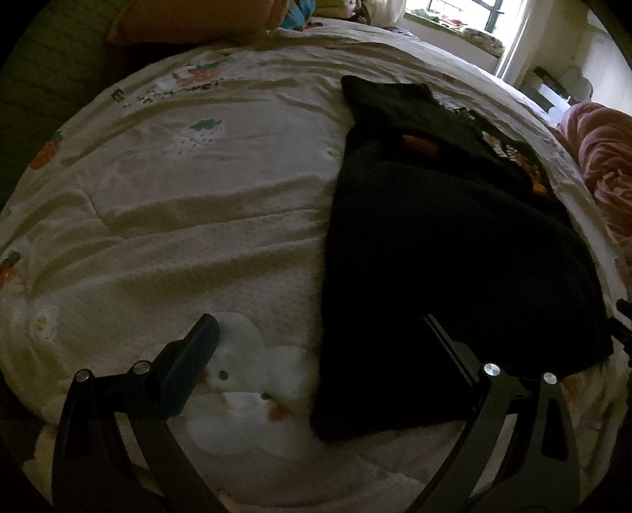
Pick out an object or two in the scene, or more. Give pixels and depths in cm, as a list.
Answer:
- black garment [454,257]: 14.1 cm
- bedspread [177,236]: 13.6 cm

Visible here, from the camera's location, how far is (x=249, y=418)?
0.300 ft

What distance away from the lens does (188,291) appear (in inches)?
4.62

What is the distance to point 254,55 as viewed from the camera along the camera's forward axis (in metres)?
0.370

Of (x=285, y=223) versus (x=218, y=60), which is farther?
(x=218, y=60)

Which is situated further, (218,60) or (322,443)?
(218,60)

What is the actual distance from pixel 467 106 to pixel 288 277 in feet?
1.822

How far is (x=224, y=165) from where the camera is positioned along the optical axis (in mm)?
187

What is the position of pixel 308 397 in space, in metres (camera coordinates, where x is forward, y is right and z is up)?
(0.103, -0.003, -0.071)

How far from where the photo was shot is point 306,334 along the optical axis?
119mm

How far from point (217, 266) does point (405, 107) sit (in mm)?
306

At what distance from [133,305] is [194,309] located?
3.9cm

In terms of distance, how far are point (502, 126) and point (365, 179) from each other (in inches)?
20.16

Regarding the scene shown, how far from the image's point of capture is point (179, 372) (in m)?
0.069

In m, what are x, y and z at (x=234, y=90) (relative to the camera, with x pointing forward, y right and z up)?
(0.271, -0.113, 0.223)

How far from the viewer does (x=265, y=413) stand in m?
0.095

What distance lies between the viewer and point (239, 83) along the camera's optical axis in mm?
284

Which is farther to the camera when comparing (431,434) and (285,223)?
(285,223)
